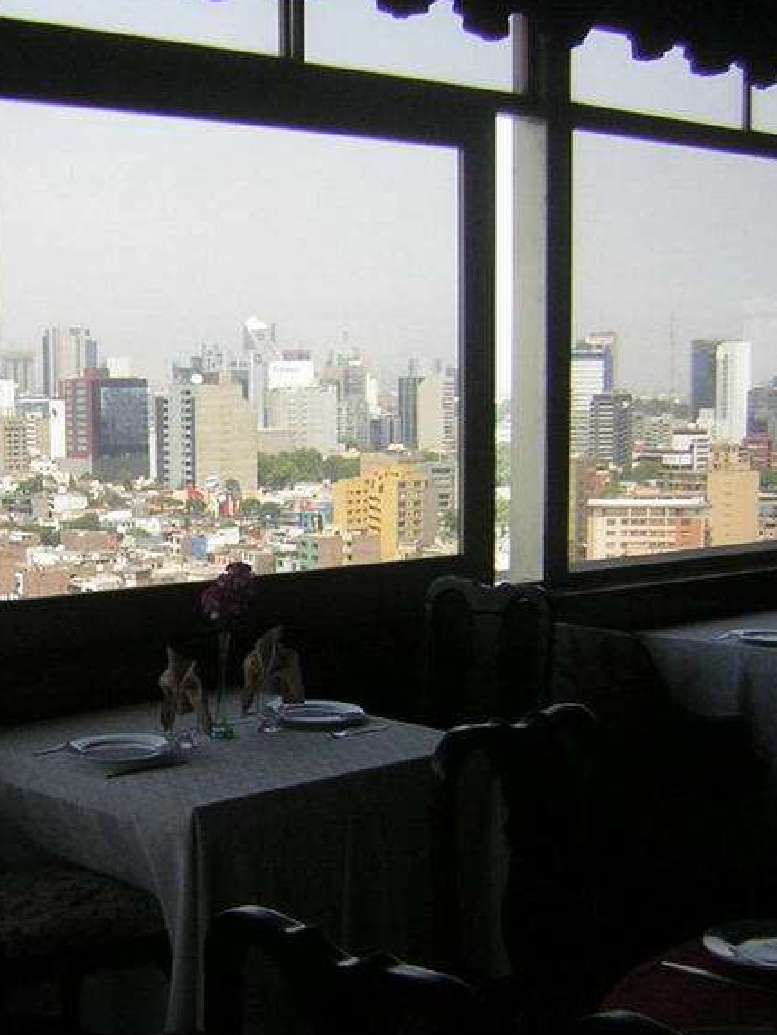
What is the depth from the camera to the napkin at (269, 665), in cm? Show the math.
Opposite edges: (280, 626), (243, 714)
Actual size across the view: about 25.8 cm
Size in pixels = sqrt((280 - 243)^2 + (714 - 626)^2) = 95 px
Focal length: about 1690 px
Depth = focal length * actual size / size in pixels = 1690 * 25.8 / 95 = 459.0 cm
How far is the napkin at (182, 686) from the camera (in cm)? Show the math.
Opposite edges: (170, 648), (172, 731)
Actual size across the view: about 21.3 cm
Size in pixels = sqrt((172 - 170)^2 + (731 - 648)^2) = 83 px
Depth = focal length * actual size / size in pixels = 1690 * 21.3 / 83 = 433.7 cm
